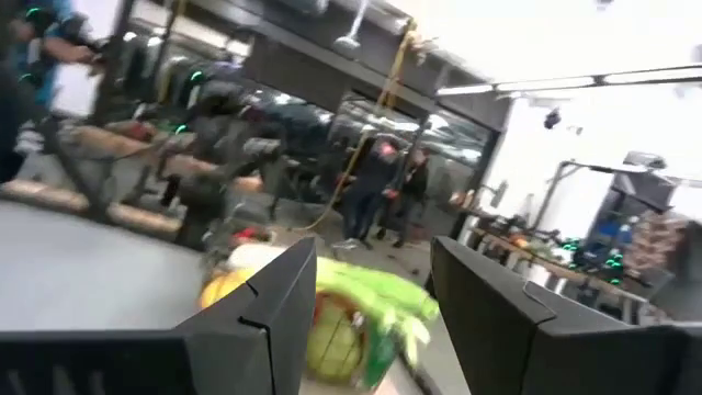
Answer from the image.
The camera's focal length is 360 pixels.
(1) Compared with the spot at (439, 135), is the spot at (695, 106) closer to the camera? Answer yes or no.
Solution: yes
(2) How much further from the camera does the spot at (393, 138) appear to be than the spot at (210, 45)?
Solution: 0.84 m
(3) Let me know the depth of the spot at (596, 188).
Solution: 3.66 m
